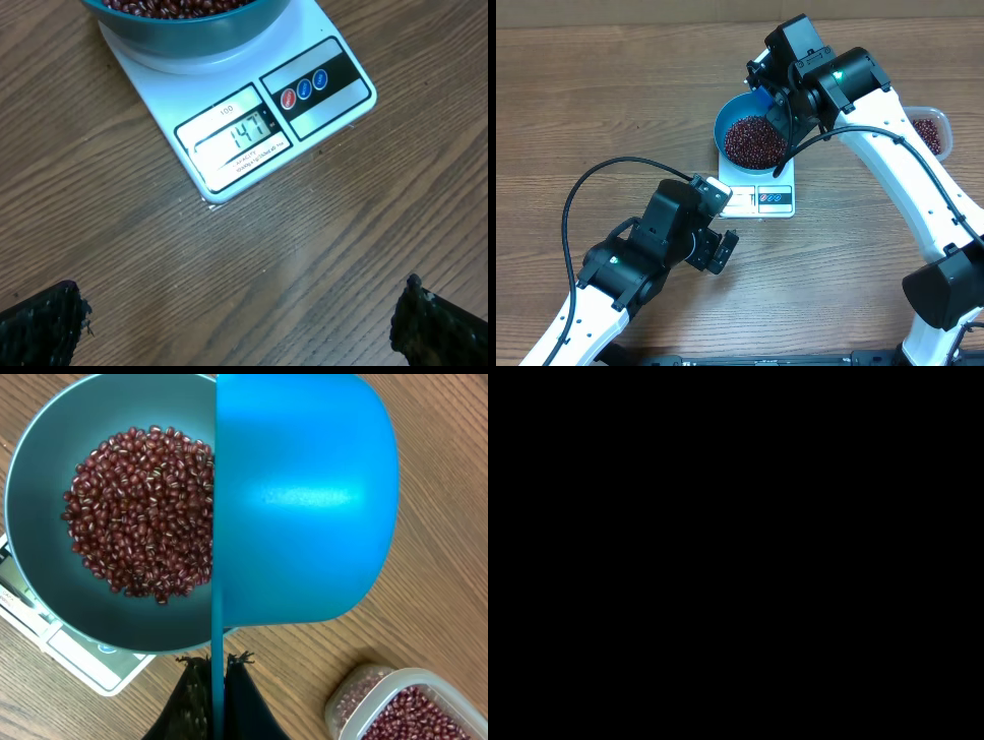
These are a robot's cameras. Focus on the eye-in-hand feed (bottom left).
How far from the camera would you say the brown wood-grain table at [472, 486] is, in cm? 35.7 cm
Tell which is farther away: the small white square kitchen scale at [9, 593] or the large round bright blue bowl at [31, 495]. the small white square kitchen scale
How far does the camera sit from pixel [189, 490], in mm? 233 mm
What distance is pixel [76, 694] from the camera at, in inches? 11.0 in
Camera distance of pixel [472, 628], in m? 0.370 m
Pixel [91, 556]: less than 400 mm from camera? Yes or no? yes
